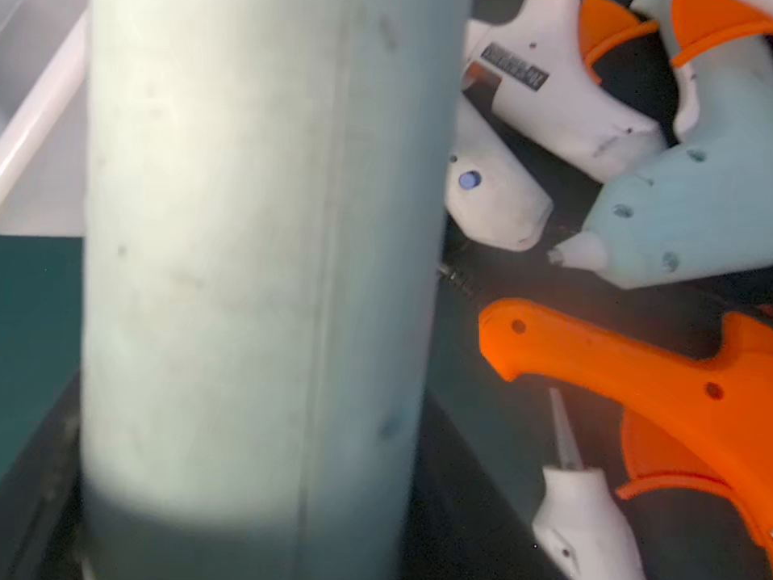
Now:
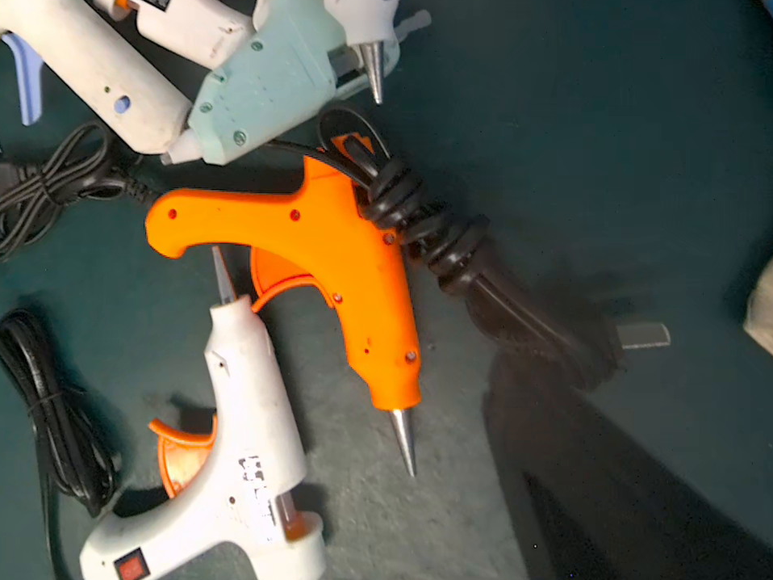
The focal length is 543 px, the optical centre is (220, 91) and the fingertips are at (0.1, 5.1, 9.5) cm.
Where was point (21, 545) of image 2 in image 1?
out of view
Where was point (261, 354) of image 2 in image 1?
[628, 561]
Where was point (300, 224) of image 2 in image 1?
[722, 406]
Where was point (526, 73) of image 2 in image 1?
out of view
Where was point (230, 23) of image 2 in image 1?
[630, 123]
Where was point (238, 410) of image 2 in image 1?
out of view
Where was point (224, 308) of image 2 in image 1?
[567, 475]
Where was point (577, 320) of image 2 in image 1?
out of view
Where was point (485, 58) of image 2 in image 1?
out of view
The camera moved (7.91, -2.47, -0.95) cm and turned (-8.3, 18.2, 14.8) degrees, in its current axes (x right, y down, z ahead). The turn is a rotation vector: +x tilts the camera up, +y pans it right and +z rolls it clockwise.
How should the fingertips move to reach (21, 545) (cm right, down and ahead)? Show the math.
In image 1: out of view, so can't triangulate
Depth ≈ 27.8 cm
Right of the camera ≈ -10.3 cm
Down from the camera ≈ 21.7 cm
Offset = (right, down, depth) - fingertips = (-10.3, 21.7, 27.8) - (0.1, 5.1, 9.5) = (-10.4, 16.6, 18.3) cm
Between the fingers? no
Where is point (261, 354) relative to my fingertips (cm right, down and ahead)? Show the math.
In image 1: (628, 561)
Lens distortion: small
With the camera's turn undone = (628, 561) rotated by (8.3, -18.2, -14.8) degrees = (452, 307)
Disparity in x = 452 - 261 = 191 px
Pixels from centre = 452 - 220 = 232 px
Depth = (focal length × move right - pixels from centre × move ahead) / disparity = (543 × 7.91 - 232 × (-0.95)) / 191 = (4295.13 - (-220.4)) / 191 = 4515.53 / 191 = 23.6 cm
Right of the camera ≈ 1.8 cm
Down from the camera ≈ 10.7 cm
Offset = (right, down, depth) - fingertips = (1.8, 10.7, 23.6) - (0.1, 5.1, 9.5) = (1.7, 5.6, 14.1) cm
Between the fingers? no
